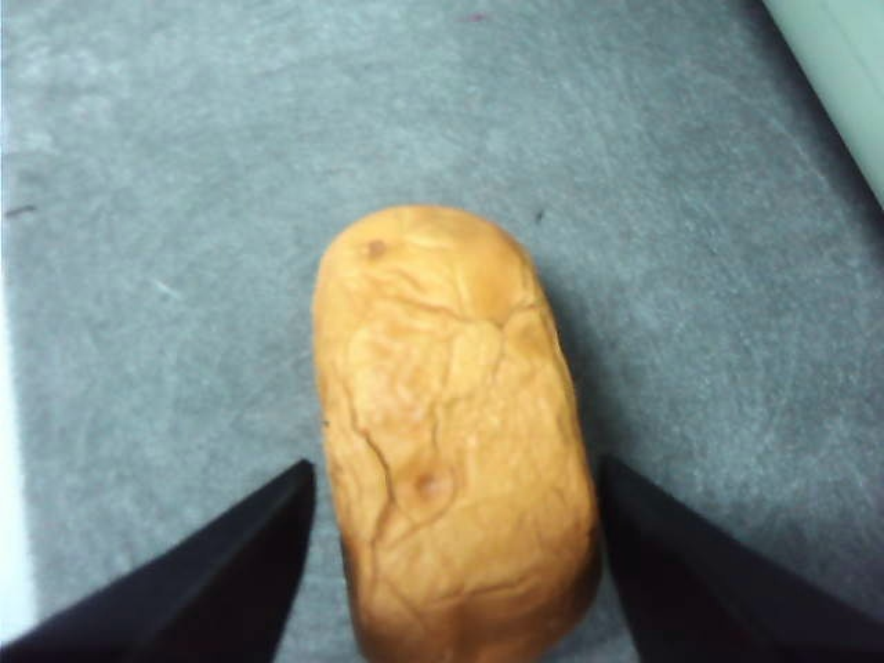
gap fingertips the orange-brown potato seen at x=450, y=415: 2.7 cm
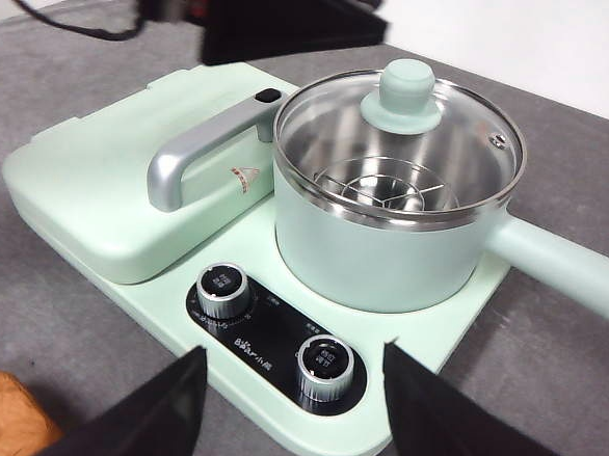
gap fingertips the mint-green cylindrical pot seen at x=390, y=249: 15.7 cm
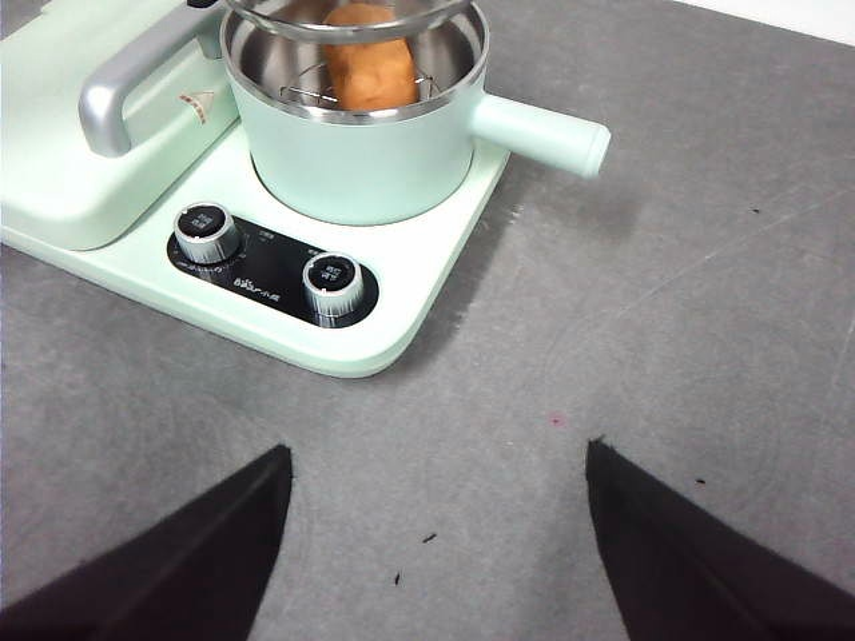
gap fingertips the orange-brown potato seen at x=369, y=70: 28.8 cm
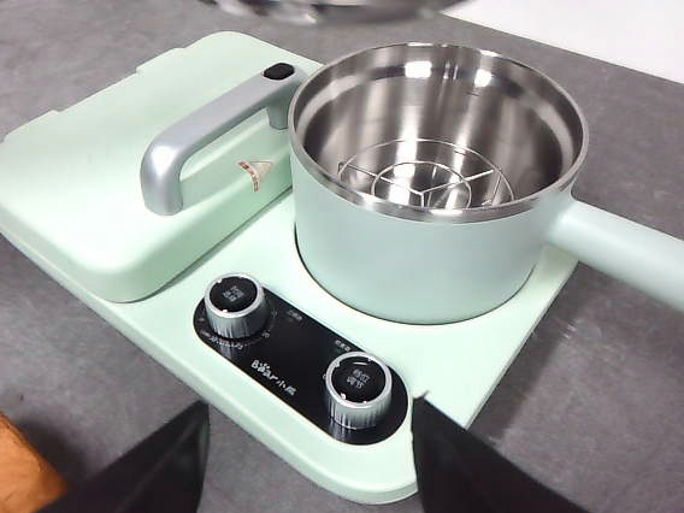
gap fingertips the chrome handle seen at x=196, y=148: 22.6 cm
